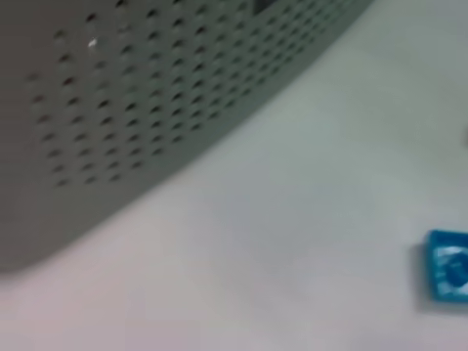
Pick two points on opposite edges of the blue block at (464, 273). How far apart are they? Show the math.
True size: about 3.4 cm
Edges: (464, 233), (464, 302)
Size in pixels = 302 - 233 = 69 px
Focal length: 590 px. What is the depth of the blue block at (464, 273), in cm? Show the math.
Depth = focal length * true size / size in pixels = 590 * 3.4 / 69 = 29.1 cm
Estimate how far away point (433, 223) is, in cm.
30.6
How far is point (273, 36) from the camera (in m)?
0.265
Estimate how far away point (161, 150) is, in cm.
25.3
